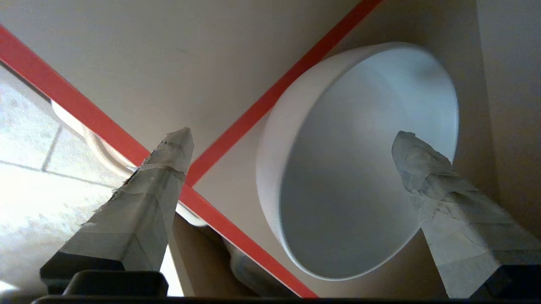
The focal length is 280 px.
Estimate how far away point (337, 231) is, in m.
0.15
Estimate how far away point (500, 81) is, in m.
0.25
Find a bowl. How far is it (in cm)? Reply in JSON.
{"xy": [359, 169], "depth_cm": 16.9}
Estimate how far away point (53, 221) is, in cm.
56.3
